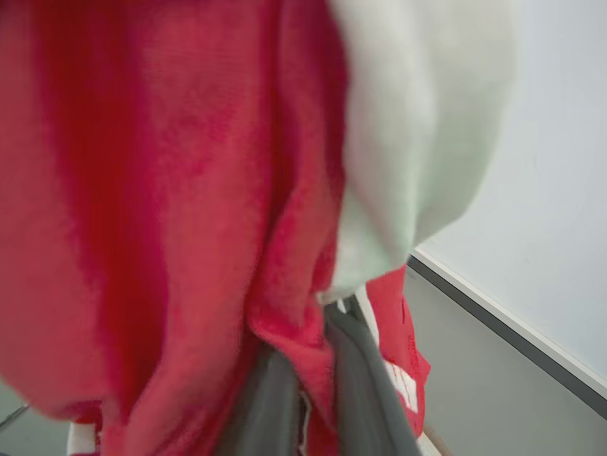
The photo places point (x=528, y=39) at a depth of 47.7 centimeters.
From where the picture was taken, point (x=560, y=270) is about 53.8 centimeters away.
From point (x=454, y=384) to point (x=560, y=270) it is 29.4 centimeters.
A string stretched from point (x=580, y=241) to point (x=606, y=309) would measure 13.0 centimeters.
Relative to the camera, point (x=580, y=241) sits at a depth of 49.7 centimeters.
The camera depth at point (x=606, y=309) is 48.3 centimeters.
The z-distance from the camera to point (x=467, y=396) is 53.0 centimeters.
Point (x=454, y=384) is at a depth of 54.9 centimeters.
